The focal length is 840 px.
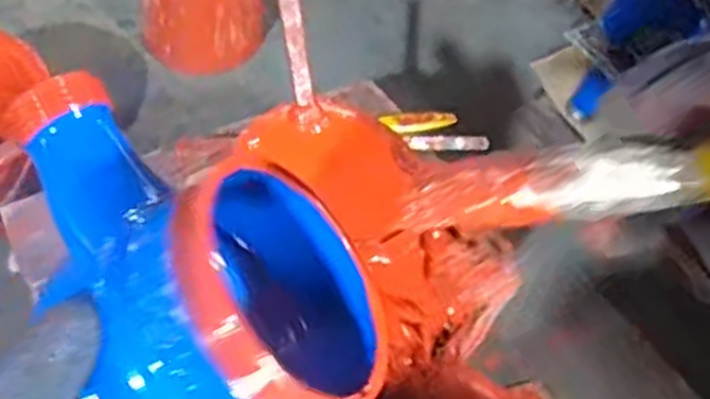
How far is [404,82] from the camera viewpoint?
115.4 cm

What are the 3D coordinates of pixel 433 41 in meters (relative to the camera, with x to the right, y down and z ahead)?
(0.105, -0.215, 1.173)

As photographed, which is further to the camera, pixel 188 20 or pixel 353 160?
pixel 188 20

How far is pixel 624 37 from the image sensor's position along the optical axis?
815 mm

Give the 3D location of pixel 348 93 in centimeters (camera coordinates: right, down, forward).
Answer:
(-0.9, -10.6, 85.4)

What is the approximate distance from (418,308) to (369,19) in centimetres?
65.2

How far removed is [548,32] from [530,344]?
46.6cm

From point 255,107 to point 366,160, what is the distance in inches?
17.69

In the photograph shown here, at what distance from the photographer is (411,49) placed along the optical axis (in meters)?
1.18

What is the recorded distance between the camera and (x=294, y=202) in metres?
0.26

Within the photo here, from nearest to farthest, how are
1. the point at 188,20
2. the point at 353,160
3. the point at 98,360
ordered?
1. the point at 98,360
2. the point at 353,160
3. the point at 188,20

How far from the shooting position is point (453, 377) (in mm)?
771

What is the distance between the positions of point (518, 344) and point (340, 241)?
26.78 inches

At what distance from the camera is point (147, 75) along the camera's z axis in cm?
111.8

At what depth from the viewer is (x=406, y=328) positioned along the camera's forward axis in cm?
65.8

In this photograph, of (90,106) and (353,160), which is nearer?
(90,106)

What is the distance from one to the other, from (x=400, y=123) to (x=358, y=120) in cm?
19.0

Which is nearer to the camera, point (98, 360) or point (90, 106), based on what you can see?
point (98, 360)

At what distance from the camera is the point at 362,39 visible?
1.20m

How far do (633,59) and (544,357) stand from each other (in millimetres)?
310

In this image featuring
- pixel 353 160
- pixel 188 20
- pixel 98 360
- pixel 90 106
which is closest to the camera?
pixel 98 360

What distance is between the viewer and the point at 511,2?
1.29 m

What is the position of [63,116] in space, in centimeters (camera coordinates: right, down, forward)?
(-9.0, -2.6, 25.1)
